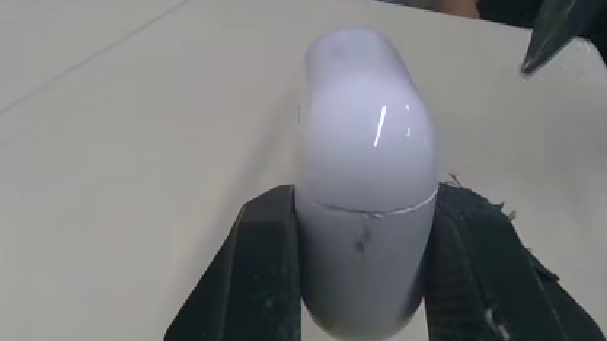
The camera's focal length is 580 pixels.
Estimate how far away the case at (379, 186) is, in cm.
7.8
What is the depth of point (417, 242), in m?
0.078
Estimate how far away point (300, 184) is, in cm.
8.0
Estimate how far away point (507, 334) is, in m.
0.062
